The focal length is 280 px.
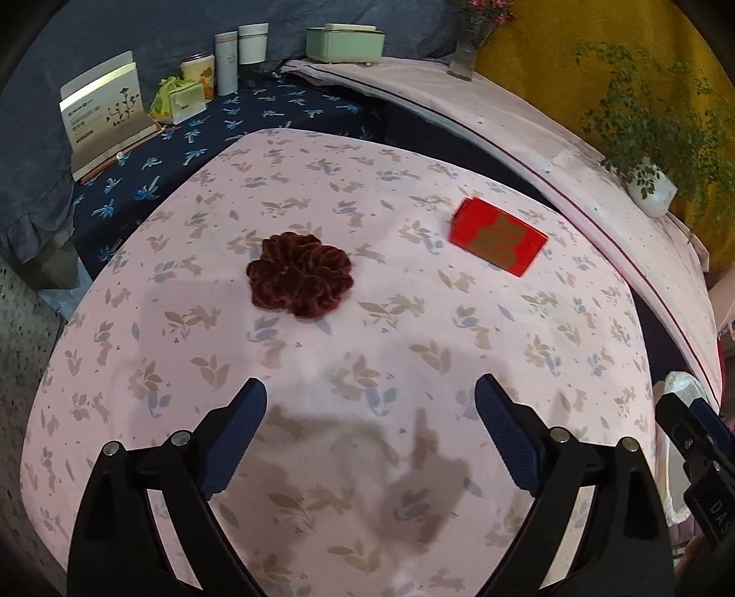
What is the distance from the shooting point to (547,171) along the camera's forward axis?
36.2 centimetres

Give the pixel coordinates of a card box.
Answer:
(108, 115)

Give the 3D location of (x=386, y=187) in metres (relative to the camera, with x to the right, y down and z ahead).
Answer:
(0.021, -0.130, 0.315)

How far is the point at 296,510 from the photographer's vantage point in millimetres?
135

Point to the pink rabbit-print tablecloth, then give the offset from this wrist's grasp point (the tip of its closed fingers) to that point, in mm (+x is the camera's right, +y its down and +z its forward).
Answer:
(321,367), offset (-33, 13, 60)

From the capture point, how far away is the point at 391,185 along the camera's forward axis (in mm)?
318

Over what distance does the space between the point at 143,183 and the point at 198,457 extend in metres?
0.458

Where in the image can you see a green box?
(344, 43)

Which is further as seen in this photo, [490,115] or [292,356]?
[490,115]

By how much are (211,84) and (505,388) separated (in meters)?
0.841

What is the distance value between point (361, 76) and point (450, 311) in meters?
0.592

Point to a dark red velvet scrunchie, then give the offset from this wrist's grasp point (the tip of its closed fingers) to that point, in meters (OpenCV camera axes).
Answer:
(300, 273), offset (-0.049, -0.053, 0.069)

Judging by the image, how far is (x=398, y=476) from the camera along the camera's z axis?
15.7 centimetres

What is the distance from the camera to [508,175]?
15.95 inches

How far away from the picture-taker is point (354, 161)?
0.346 m

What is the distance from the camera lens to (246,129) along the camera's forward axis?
1.398 ft

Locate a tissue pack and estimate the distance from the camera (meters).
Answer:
(177, 101), 0.390 meters

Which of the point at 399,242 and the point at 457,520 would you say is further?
the point at 399,242

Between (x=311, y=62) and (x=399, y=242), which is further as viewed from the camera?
(x=311, y=62)

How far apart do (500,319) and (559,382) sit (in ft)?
0.279

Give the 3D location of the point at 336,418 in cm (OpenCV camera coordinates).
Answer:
(-2.1, 7.9, 17.4)

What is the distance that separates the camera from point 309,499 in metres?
0.141
